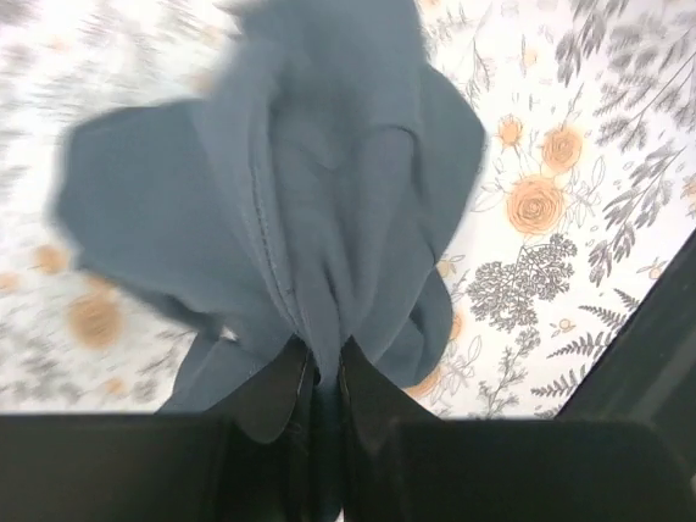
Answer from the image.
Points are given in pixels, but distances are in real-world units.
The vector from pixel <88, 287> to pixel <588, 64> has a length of 37.9 centimeters.
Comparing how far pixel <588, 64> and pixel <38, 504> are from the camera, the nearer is pixel <38, 504>.
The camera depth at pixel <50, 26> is 30.7 centimeters.
